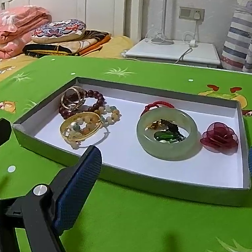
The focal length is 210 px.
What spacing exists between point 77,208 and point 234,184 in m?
0.18

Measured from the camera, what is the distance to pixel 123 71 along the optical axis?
0.47m

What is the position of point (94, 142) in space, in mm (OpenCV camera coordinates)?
(-42, 22, 271)

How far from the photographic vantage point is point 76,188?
9.0 centimetres

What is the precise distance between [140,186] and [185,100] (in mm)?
169

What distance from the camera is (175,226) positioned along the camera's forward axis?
0.564ft

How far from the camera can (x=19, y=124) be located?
255mm

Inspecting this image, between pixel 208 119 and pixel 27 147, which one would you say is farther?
pixel 208 119

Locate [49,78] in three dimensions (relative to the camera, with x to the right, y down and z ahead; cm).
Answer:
(-18.1, -10.2, 44.9)

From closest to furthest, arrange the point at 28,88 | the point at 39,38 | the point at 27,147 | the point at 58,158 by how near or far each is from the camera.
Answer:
the point at 58,158, the point at 27,147, the point at 28,88, the point at 39,38

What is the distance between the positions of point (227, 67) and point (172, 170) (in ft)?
3.24

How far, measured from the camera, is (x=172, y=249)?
154 millimetres

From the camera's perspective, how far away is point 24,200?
0.08 meters

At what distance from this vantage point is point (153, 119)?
274 millimetres

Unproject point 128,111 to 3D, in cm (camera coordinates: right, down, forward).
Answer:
(0.4, -2.2, 32.3)

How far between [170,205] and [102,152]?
0.352 feet

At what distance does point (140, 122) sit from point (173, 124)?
43 millimetres

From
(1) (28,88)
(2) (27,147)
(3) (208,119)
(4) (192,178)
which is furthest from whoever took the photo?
(1) (28,88)

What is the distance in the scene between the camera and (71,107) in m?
0.32

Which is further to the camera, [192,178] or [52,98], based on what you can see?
[52,98]

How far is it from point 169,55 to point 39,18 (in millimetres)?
1095

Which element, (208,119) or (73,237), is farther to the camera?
(208,119)

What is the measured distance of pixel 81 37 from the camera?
46.49 inches
